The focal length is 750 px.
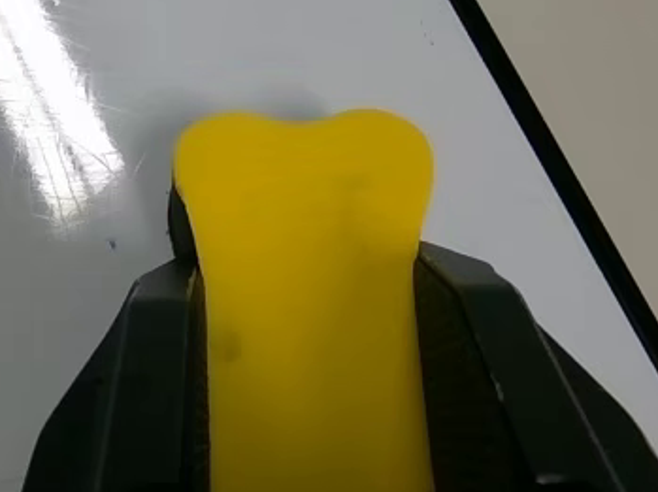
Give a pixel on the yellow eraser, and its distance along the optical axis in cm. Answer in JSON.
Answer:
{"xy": [308, 327], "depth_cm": 8.7}

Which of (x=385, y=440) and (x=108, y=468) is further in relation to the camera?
(x=385, y=440)

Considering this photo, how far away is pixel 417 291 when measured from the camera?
90 millimetres

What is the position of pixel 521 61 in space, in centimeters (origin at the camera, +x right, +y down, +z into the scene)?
(3.2, -3.1, 12.7)

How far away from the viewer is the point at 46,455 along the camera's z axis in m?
0.06

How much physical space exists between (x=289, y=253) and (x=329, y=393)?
17 millimetres

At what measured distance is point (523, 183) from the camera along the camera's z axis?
118 mm

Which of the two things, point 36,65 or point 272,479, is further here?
point 36,65

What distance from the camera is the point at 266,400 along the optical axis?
0.08 metres

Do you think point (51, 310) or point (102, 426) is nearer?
point (102, 426)

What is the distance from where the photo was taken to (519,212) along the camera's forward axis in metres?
0.12

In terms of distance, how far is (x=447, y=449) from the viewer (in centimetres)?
8.0

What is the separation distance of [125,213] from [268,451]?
0.04 meters

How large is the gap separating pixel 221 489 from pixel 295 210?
3.3 cm

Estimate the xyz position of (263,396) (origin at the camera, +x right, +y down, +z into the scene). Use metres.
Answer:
(-0.007, 0.017, 0.083)

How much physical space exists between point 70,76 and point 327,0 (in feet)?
0.14

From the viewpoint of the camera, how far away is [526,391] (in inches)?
2.76

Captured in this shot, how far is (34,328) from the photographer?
102mm
